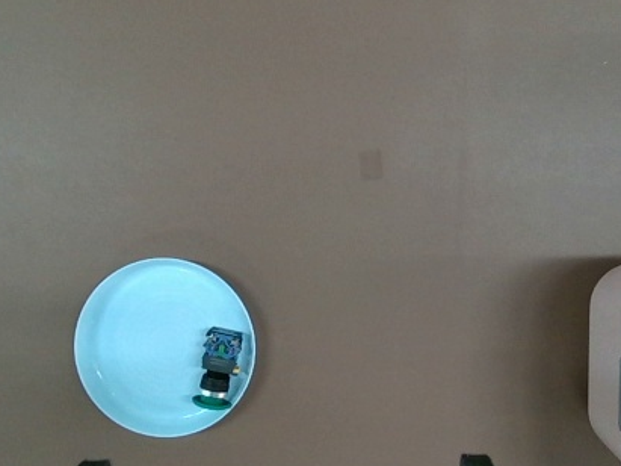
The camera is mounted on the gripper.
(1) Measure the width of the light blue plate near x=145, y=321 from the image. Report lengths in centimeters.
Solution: About 18.3 cm.
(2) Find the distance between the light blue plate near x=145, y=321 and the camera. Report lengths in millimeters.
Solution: 606 mm or so.
